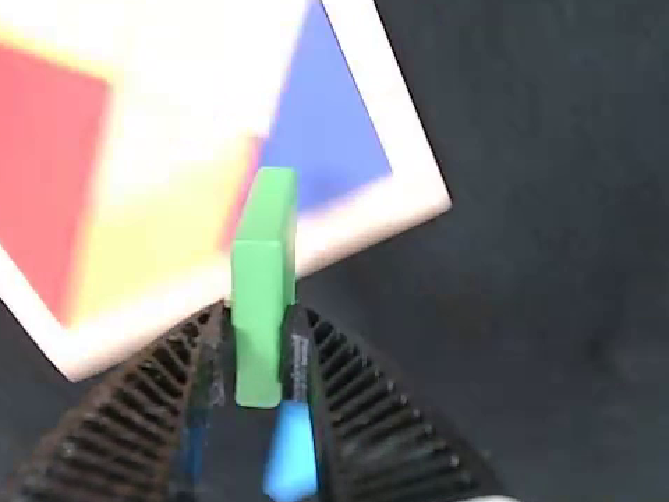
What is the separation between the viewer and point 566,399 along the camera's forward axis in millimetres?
220

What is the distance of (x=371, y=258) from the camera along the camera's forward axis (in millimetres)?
188

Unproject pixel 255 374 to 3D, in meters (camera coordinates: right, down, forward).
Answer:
(-0.016, 0.025, 0.127)

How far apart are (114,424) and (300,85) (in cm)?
10.1

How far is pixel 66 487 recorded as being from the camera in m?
0.082

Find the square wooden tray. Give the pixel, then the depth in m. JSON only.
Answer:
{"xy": [413, 202], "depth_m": 0.181}

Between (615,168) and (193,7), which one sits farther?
(615,168)

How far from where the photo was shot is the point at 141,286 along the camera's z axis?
0.590 feet

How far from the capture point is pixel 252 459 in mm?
215

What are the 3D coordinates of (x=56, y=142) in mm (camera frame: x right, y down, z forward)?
(-72, -28, 161)

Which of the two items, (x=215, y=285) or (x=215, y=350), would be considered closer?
(x=215, y=350)

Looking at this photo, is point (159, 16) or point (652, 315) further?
point (652, 315)

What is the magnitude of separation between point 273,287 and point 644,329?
144 mm

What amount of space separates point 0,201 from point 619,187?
173 millimetres

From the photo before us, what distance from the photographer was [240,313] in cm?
12.3

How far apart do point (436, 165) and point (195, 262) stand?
0.241ft

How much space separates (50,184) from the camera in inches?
6.49

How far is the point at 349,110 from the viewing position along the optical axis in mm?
167
